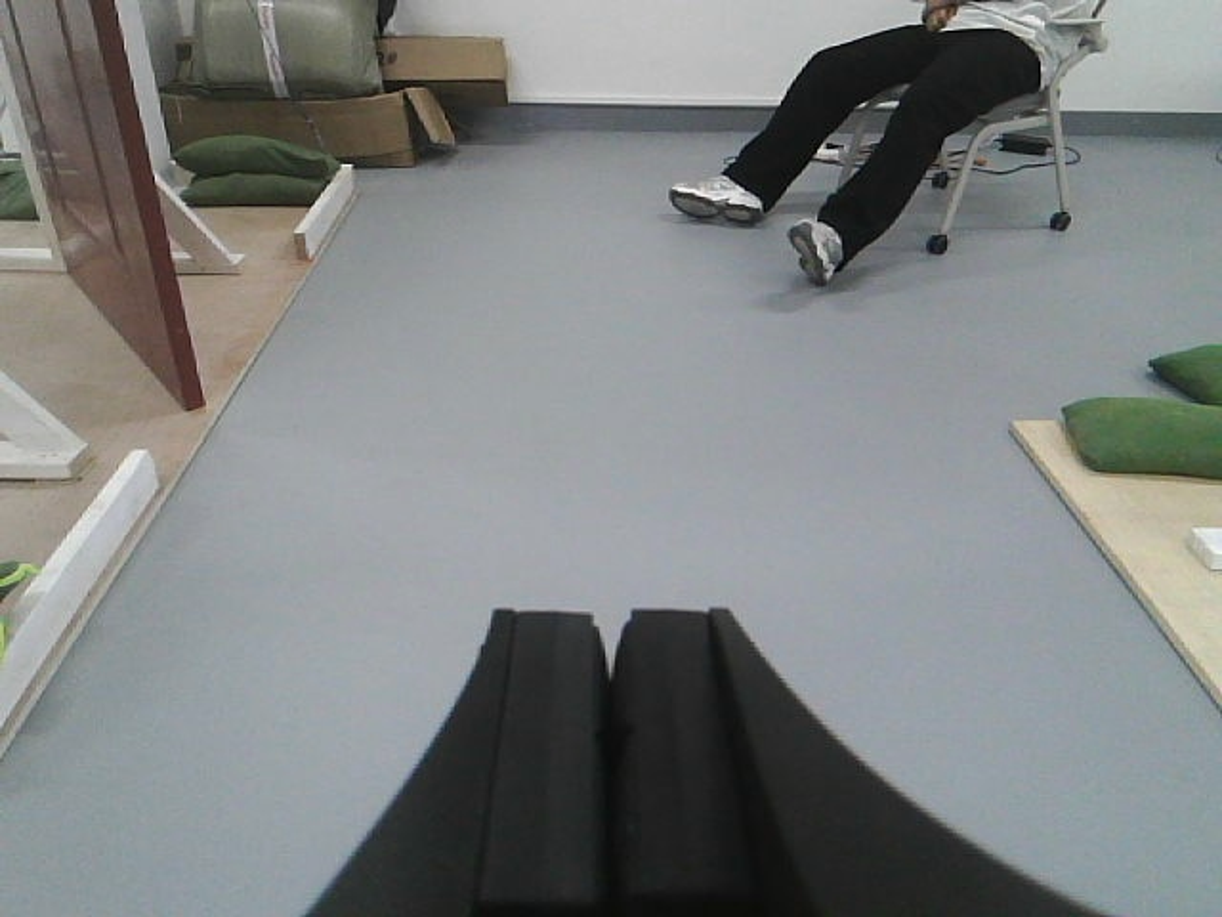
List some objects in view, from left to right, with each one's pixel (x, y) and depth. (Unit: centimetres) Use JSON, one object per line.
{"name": "green sandbag", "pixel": [16, 195], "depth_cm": 285.2}
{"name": "white wooden beam", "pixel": [50, 258], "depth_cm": 247.5}
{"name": "white wooden beam", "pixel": [52, 610], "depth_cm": 133.1}
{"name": "wooden board", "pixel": [54, 344], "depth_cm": 213.5}
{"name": "brown door panel", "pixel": [67, 60], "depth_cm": 172.0}
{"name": "white wooden beam", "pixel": [201, 251], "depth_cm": 247.8}
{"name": "green sandbag", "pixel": [220, 155], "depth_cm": 292.5}
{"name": "green sandbag", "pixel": [233, 190], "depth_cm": 294.5}
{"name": "white wooden beam", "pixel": [317, 226], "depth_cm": 271.1}
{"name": "cardboard box", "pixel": [390, 128], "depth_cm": 336.3}
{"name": "cardboard box", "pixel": [463, 71], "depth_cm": 353.0}
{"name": "white office chair", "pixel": [1037, 109], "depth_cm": 276.0}
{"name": "green sandbag", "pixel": [1108, 434], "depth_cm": 179.4}
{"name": "wooden board", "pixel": [1142, 524], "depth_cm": 165.0}
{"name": "green sandbag", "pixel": [1196, 371], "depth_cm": 204.4}
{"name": "small white box", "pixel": [1205, 543], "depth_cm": 155.8}

